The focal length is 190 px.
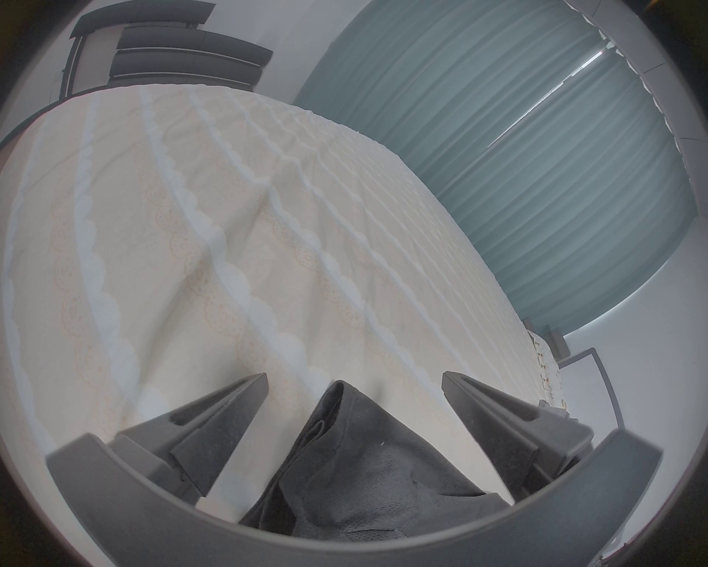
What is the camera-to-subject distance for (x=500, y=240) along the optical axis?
116.7cm

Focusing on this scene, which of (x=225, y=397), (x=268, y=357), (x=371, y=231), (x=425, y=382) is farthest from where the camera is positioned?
(x=371, y=231)

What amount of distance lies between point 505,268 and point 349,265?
5.145 ft

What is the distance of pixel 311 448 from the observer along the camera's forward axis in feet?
0.257

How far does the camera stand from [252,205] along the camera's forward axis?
144 millimetres

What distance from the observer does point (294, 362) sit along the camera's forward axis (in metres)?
0.107

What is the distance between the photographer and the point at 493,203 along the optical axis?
3.570ft

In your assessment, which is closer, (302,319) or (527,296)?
(302,319)

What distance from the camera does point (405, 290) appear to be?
22.8cm

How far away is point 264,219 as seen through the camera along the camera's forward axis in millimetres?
146

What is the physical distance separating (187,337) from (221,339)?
1.8cm

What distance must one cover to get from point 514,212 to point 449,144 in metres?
0.655

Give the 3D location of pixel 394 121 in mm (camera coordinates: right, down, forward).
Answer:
(317, -1218, 1149)

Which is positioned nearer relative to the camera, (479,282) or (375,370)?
(375,370)

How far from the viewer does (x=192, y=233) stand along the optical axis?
0.101 metres

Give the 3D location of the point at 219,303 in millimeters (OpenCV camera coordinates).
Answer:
(-76, 11, 96)

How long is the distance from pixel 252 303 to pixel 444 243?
514 mm

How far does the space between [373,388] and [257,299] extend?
0.103 m

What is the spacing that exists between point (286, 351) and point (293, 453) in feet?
0.189

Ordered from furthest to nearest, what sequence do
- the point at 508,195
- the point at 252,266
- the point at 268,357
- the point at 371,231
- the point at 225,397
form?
the point at 508,195 → the point at 371,231 → the point at 252,266 → the point at 268,357 → the point at 225,397

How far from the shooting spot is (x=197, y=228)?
105 millimetres

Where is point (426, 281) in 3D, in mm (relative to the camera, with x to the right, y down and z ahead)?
(113, -4, 281)

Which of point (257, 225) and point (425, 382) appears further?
point (425, 382)
